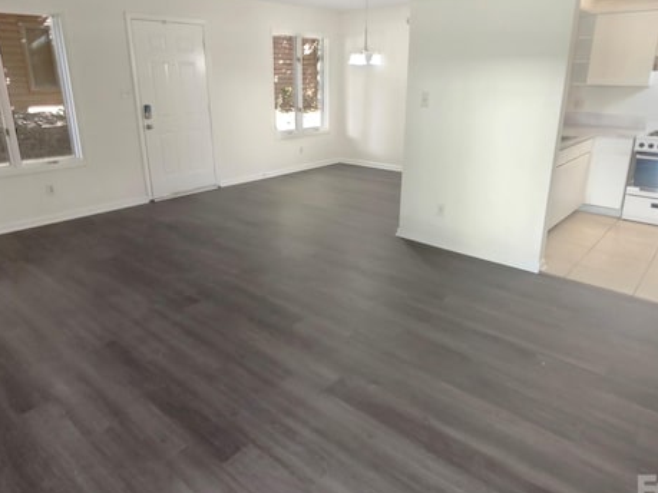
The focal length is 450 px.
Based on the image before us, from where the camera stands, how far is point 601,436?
2180mm

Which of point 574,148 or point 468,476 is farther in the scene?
point 574,148

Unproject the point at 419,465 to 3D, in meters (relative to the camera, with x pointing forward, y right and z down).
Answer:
(2.02, 0.39, 0.94)

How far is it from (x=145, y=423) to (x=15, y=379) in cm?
94

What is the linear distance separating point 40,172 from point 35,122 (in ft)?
1.81

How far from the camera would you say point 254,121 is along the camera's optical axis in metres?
6.86

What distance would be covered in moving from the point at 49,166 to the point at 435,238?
4233 mm

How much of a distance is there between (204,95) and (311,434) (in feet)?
17.2

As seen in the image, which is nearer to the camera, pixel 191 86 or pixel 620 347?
pixel 620 347

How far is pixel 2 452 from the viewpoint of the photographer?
82.0 inches

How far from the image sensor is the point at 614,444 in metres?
2.13

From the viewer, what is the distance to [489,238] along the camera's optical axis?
406 cm

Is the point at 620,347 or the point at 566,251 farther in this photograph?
the point at 566,251

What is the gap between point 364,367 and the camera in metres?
2.65

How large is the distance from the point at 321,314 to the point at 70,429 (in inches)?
63.0

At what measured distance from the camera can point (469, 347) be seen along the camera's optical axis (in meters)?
2.84

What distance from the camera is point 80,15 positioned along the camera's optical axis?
468 centimetres

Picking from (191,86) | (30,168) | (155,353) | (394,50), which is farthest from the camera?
(394,50)

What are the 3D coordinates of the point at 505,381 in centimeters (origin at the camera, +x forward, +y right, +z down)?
(254, 98, 74)

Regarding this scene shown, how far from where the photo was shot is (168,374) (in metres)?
2.60

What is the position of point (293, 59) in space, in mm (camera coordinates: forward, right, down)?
(7302, -604, -3158)

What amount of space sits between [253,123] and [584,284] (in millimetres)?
5070

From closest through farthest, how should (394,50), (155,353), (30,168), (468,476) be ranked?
1. (468,476)
2. (155,353)
3. (30,168)
4. (394,50)
